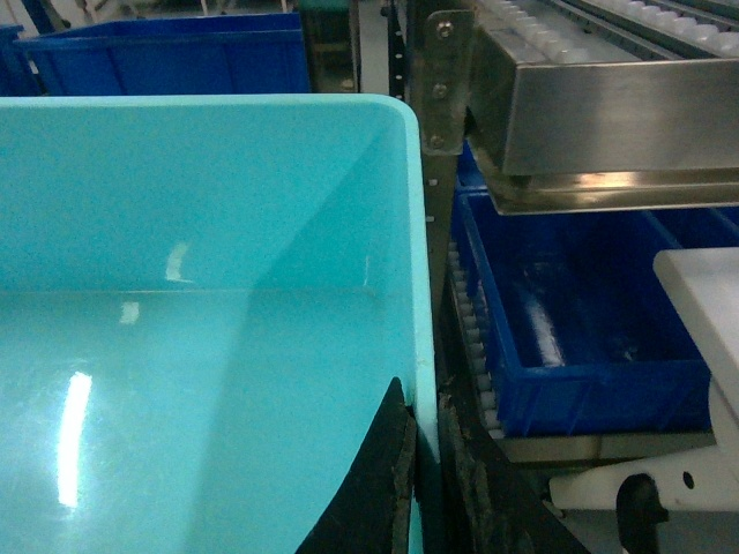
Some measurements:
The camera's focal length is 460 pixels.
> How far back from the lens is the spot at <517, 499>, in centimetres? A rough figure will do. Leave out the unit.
7
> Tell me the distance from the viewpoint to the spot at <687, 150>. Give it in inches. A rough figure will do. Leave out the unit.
12
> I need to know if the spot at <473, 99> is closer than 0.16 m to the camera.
Nope.
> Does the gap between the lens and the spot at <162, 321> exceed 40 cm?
Nope.
